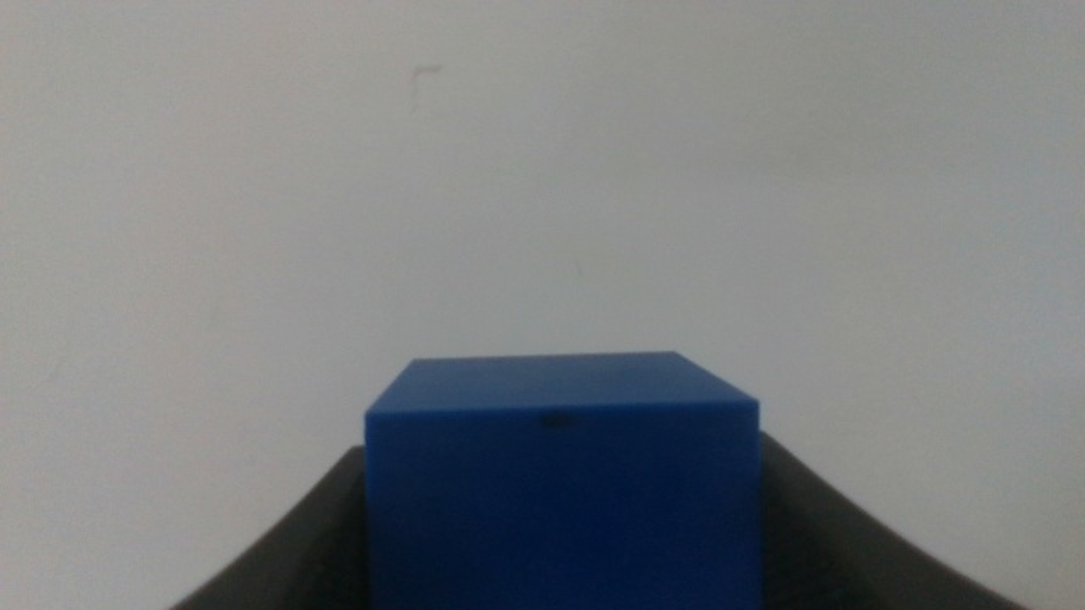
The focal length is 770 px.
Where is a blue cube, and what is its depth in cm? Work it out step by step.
Location: (563, 466)
Edges: (369, 485), (759, 480)
Size in the image = √((759 − 369)² + (485 − 480)²) = 390 px
Actual size ≈ 5.4 cm
Distance from the camera = focal length × actual size ÷ size in the image = 770 × 5.4 ÷ 390 = 10.7 cm
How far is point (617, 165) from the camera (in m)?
0.228
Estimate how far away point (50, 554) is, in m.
0.238
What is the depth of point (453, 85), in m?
0.227
